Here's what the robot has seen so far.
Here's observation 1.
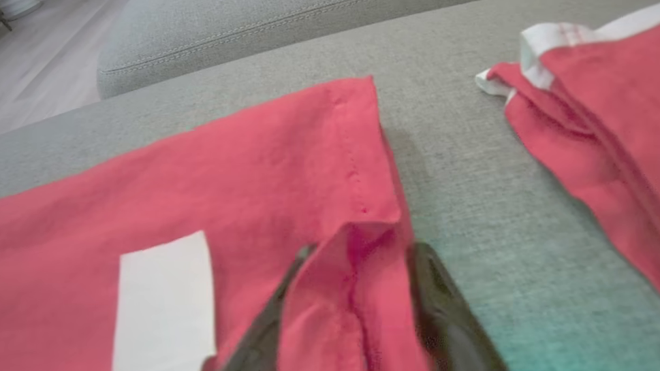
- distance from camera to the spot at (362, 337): 7.5 centimeters
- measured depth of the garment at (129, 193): 12.5 centimeters
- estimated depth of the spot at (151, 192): 12.3 centimeters
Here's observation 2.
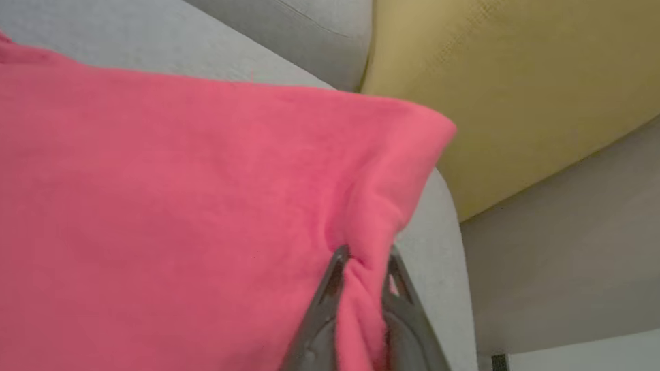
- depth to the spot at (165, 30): 28.1 centimeters
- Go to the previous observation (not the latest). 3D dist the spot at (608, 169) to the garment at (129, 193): 15.4 centimeters
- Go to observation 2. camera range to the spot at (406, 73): 44.4 centimeters
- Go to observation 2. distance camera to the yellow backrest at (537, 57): 35.8 centimeters
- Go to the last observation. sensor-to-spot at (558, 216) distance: 48.6 centimeters
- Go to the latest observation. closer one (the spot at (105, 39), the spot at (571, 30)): The spot at (105, 39)
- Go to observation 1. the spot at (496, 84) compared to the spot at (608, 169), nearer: The spot at (608, 169)
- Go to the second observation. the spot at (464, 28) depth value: 37.7 centimeters
